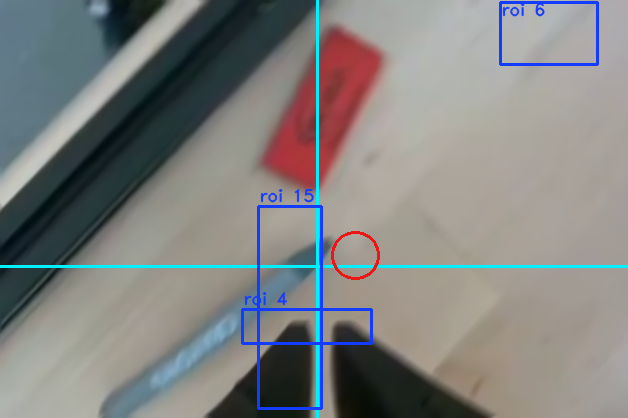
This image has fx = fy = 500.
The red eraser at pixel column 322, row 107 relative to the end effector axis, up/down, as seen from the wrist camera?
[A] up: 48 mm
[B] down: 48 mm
[A] up: 48 mm
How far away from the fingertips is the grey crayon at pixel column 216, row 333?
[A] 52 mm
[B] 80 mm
[A] 52 mm
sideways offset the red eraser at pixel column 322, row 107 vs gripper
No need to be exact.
Right: 3 mm.
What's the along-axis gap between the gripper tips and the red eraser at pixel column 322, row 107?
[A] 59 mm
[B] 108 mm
[A] 59 mm
